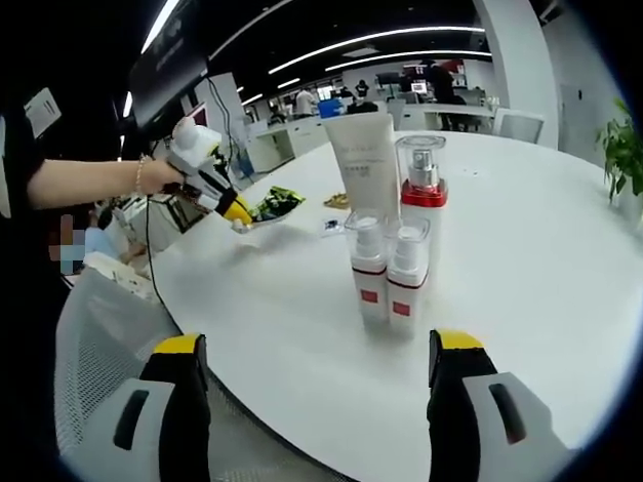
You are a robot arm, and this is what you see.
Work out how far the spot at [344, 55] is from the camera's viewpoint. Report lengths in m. 3.872 m
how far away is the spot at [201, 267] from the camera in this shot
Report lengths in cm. 39.5 cm
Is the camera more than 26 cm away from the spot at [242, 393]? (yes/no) No
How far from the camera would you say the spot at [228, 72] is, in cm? 353.8 cm
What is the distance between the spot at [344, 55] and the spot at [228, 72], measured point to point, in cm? 281.7 cm
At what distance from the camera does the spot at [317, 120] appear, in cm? 267.4 cm
